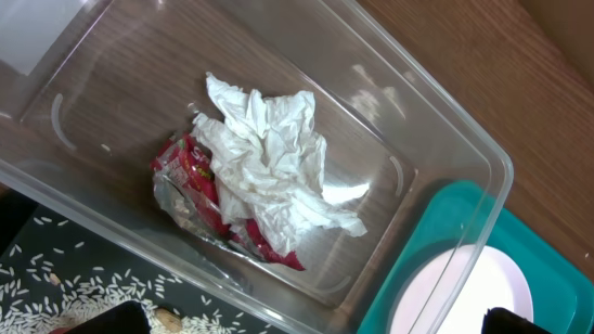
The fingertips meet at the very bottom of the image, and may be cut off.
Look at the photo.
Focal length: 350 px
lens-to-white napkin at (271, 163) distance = 26.5 centimeters
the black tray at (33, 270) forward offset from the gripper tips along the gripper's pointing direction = 12.3 centimeters
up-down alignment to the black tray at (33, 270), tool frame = 8.0 centimeters down
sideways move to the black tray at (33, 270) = 19.5 centimeters to the left
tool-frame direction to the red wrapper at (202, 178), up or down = down
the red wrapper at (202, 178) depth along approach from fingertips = 16.3 centimeters
